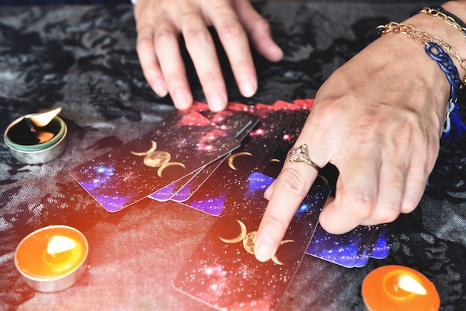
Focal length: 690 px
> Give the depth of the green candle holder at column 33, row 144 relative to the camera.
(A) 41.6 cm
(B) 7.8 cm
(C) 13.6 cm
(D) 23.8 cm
A
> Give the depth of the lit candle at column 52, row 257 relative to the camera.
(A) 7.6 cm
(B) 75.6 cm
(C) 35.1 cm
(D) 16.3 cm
C
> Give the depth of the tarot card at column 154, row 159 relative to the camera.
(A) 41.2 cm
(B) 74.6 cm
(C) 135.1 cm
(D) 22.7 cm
A
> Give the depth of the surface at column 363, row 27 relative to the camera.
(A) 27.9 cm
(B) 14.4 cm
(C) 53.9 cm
C
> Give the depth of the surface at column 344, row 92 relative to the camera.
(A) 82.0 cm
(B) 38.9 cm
B
